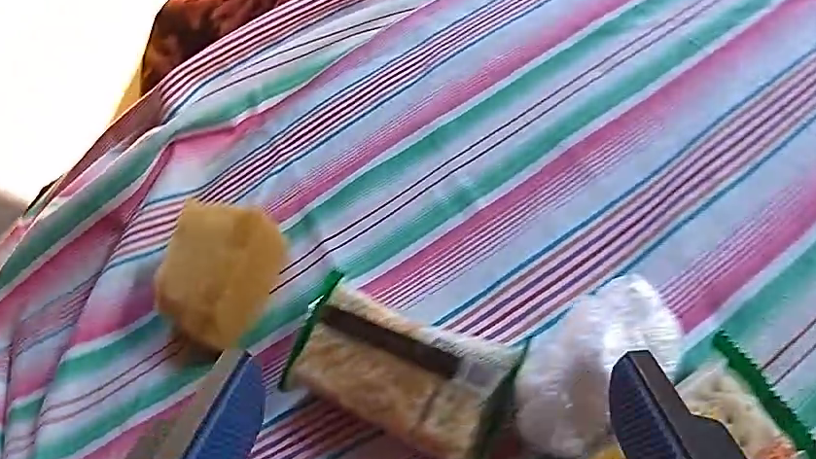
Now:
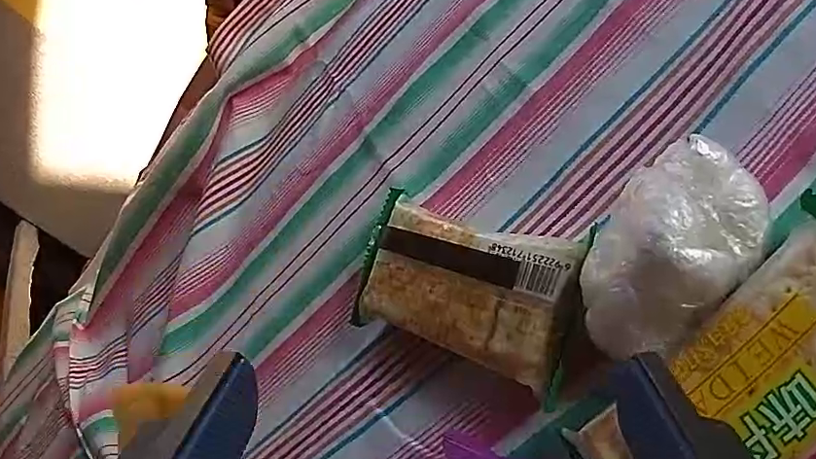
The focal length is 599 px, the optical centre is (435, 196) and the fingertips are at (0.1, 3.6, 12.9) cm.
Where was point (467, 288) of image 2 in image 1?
[406, 373]
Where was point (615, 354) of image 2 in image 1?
[539, 445]
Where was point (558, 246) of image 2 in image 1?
[496, 349]
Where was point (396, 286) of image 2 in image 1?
[332, 360]
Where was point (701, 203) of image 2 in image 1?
[633, 331]
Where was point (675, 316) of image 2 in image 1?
[598, 421]
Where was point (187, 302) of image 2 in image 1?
[95, 330]
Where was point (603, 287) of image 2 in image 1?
[538, 389]
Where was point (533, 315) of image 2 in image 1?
[468, 405]
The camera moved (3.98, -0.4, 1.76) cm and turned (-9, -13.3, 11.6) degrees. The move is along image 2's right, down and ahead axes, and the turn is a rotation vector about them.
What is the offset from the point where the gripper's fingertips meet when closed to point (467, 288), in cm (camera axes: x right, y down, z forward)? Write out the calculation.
Match in image 1: (406, 373)
Lens distortion: small
Corrected for the turn = (406, 373) rotated by (9, 13.3, -11.6) degrees = (571, 266)
Parallax in x = 571 - 467 = 104 px
Pixels from centre = 571 - 435 = 136 px
Depth = (focal length * move right - pixels from centre * move ahead) / parallax = (599 * 3.98 - 136 * 1.76) / 104 = (2384.02 - 239.36) / 104 = 2144.66 / 104 = 20.6 cm
Right of the camera = (x - centre x) * depth / focal length = (467 - 435) * 20.6 / 599 = 1.1 cm
Down from the camera = (y - centre y) * depth / focal length = (288 - 196) * 20.6 / 599 = 3.2 cm
From the fingertips = (right, down, depth) - fingertips = (1.1, 3.2, 20.6) - (0.1, 3.6, 12.9) = (1.0, -0.4, 7.7) cm
Between the fingers? no
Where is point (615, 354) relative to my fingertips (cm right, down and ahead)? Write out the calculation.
Match in image 1: (539, 445)
Lens distortion: significant, but it mostly cancels in the depth
Corrected for the turn = (539, 445) rotated by (9, 13.3, -11.6) degrees = (723, 315)
Parallax in x = 723 - 615 = 108 px
Pixels from centre = 723 - 435 = 288 px
Depth = (focal length * move right - pixels from centre * move ahead) / parallax = (599 * 3.98 - 288 * 1.76) / 108 = (2384.02 - 506.88) / 108 = 1877.14 / 108 = 17.4 cm
Right of the camera ≈ 5.5 cm
Down from the camera ≈ 4.8 cm
From the fingertips = (right, down, depth) - fingertips = (5.5, 4.8, 17.4) - (0.1, 3.6, 12.9) = (5.4, 1.2, 4.5) cm
Between the fingers? no
